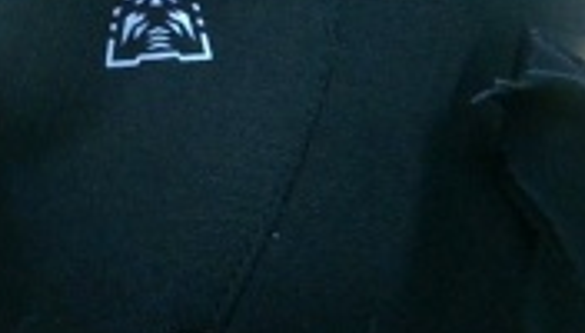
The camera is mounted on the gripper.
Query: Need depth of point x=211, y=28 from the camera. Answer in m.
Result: 0.104 metres
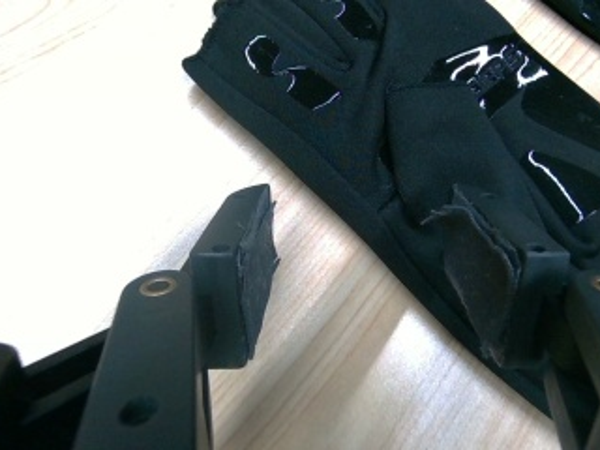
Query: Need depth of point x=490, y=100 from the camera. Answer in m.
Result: 0.128 metres
